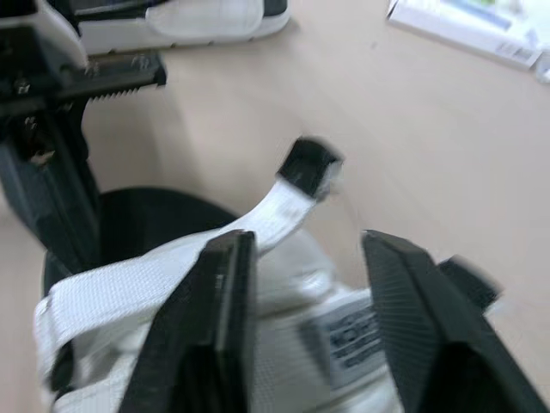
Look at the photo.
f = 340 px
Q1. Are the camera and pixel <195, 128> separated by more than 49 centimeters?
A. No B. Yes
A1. A. No

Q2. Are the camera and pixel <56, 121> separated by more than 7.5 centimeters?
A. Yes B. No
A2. A. Yes

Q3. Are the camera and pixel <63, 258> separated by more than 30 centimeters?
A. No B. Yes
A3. A. No

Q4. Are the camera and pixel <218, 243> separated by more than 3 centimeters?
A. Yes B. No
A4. A. Yes

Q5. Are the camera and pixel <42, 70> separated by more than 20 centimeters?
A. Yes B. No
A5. B. No

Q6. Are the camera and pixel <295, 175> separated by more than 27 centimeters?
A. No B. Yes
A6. A. No

